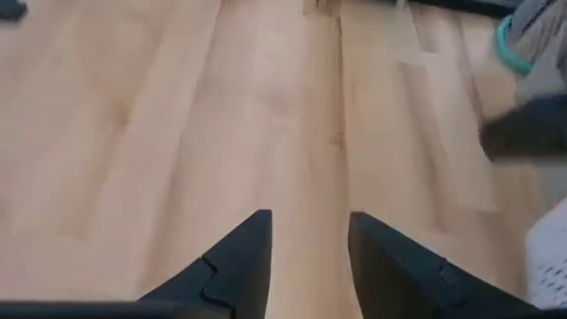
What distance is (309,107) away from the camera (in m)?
0.36

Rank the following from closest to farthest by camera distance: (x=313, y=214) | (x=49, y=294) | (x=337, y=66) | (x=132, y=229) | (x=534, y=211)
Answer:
(x=49, y=294)
(x=132, y=229)
(x=313, y=214)
(x=534, y=211)
(x=337, y=66)

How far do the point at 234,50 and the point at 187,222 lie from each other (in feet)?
0.63

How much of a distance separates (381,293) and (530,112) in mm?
148

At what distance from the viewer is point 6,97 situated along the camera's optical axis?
30.9 cm

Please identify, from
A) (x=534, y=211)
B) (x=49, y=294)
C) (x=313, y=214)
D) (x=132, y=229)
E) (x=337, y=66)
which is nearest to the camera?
(x=49, y=294)

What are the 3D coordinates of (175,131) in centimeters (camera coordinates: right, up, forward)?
(-8.8, 2.3, 31.8)

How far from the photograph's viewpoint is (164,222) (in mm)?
271

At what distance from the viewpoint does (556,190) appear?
0.34 metres

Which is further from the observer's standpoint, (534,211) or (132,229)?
(534,211)

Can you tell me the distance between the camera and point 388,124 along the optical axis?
1.195 ft

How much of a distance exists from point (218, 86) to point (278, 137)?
7.6cm

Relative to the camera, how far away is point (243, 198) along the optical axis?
0.960 feet

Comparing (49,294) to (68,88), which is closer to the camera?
(49,294)

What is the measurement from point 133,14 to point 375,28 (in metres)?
0.27

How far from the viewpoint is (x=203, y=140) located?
12.50 inches

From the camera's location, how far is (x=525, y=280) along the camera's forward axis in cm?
29.3

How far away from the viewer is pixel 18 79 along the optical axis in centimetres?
32.2

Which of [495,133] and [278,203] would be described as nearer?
[495,133]

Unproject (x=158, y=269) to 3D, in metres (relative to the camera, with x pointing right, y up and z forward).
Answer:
(-0.081, -0.071, 0.252)

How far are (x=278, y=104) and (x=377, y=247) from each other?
0.28m

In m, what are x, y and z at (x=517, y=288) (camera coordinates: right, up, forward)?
(0.174, -0.096, 0.288)

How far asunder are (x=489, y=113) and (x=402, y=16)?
16.6cm
